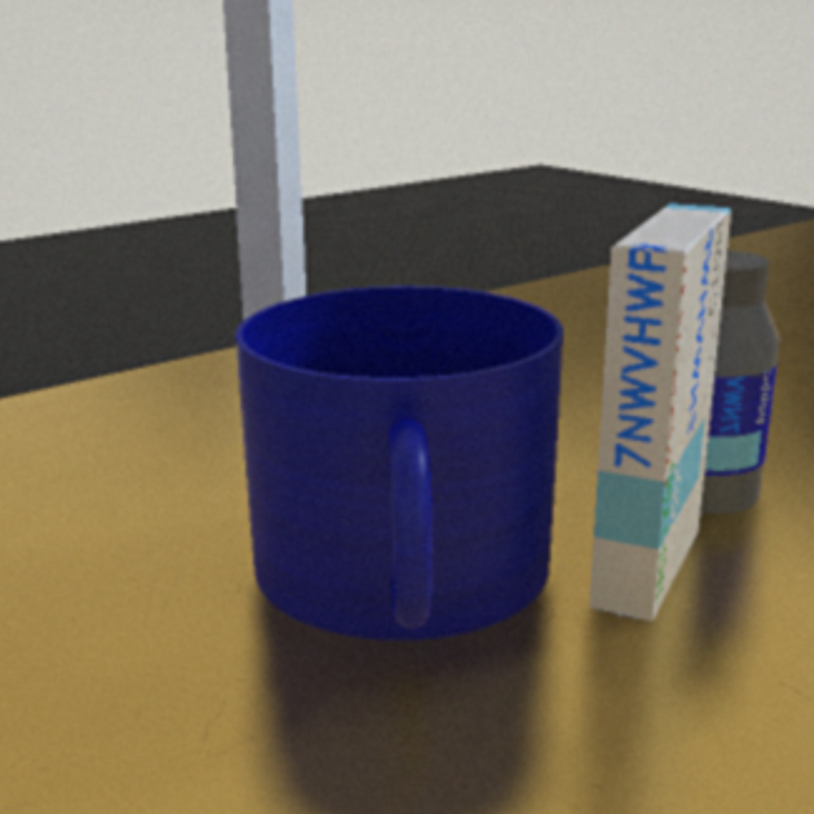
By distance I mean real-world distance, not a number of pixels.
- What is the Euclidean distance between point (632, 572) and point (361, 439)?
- 93mm
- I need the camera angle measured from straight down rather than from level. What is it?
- 69°
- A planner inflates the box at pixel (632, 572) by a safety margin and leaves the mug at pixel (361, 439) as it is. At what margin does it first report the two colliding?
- 16mm
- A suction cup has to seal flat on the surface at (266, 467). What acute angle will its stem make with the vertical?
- 89°
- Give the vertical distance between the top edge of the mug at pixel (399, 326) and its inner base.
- 76mm
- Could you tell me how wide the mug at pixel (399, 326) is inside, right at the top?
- 96mm
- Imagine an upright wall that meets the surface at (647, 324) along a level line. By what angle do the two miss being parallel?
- 0°
